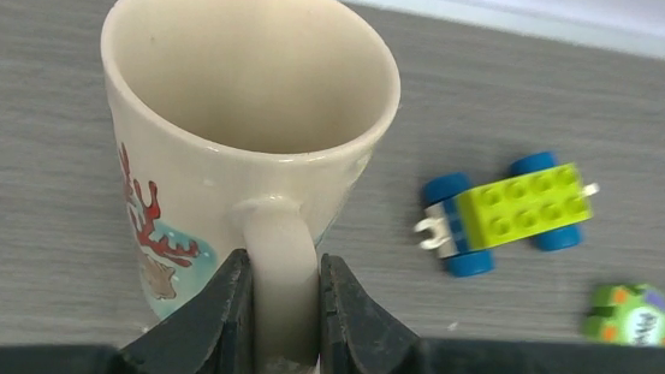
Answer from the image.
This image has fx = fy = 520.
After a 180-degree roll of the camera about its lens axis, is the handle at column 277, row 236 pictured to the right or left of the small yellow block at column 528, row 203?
right
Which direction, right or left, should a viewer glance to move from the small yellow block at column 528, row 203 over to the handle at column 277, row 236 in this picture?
left
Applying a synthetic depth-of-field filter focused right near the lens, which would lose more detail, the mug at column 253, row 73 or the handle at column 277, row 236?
the mug
